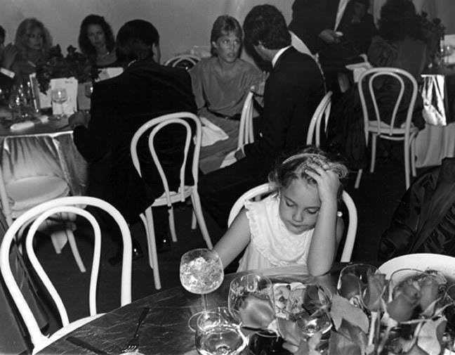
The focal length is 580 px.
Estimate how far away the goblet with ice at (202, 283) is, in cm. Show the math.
Endpoints: (196, 248), (212, 326)
True size ≈ 18.5 cm
Size in the image = √((212 - 196)² + (326 - 248)²) = 80 px
Depth = focal length · true size / size in the image = 580 · 18.5 / 80 = 134.1 cm
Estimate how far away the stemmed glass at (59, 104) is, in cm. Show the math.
Endpoints: (58, 87), (60, 117)
True size ≈ 17.3 cm
Size in the image = √((60 - 58)² + (117 - 87)²) = 30 px
Depth = focal length · true size / size in the image = 580 · 17.3 / 30 = 334.5 cm
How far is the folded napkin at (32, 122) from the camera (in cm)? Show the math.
Endpoints: (9, 129), (49, 118)
True size ≈ 23.0 cm
Size in the image = √((49 - 9)² + (129 - 118)²) = 41 px
Depth = focal length · true size / size in the image = 580 · 23.0 / 41 = 325.4 cm
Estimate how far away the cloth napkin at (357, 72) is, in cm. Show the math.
Endpoints: (352, 77), (371, 66)
True size ≈ 18.2 cm
Size in the image = √((371 - 352)² + (77 - 66)²) = 22 px
Depth = focal length · true size / size in the image = 580 · 18.2 / 22 = 479.8 cm
